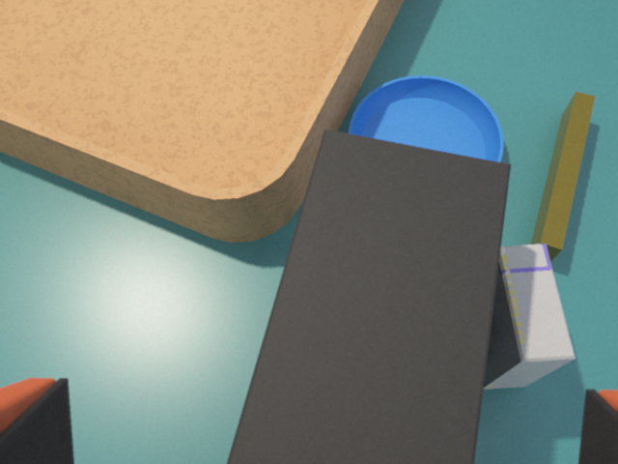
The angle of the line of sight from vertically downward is 25°.
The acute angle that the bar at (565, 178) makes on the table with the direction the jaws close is 70°.
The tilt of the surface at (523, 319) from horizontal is 0°.
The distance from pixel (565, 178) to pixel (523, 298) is 0.08 metres.
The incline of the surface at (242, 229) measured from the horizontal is 90°.
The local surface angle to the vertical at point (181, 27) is 90°.
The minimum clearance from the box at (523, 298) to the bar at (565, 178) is 0.02 metres.
